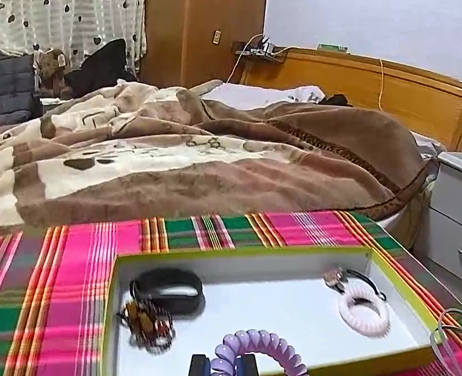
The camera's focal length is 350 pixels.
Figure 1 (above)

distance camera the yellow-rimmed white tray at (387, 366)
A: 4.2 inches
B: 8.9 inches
B
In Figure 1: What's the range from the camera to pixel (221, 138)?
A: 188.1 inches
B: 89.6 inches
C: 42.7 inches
C
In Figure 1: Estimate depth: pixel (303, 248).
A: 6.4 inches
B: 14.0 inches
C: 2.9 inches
B
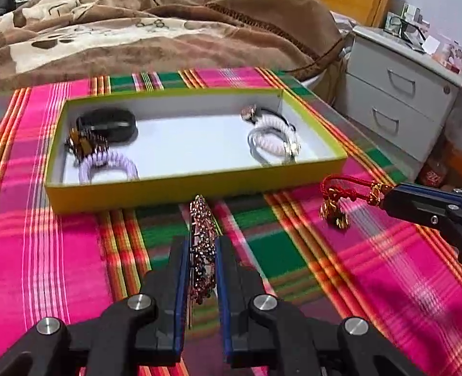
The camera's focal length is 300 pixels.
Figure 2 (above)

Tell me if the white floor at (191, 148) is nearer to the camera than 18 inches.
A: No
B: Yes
B
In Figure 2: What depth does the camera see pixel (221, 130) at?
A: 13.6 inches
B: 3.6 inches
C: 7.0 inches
A
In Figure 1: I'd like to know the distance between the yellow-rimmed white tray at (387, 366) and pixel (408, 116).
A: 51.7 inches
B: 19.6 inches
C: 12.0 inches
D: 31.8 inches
A
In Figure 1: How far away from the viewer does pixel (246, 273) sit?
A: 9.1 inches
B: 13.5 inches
B
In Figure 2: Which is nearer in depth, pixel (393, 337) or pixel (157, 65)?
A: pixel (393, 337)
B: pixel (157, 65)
A
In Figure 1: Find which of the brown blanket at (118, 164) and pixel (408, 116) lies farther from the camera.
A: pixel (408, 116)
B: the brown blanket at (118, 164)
A
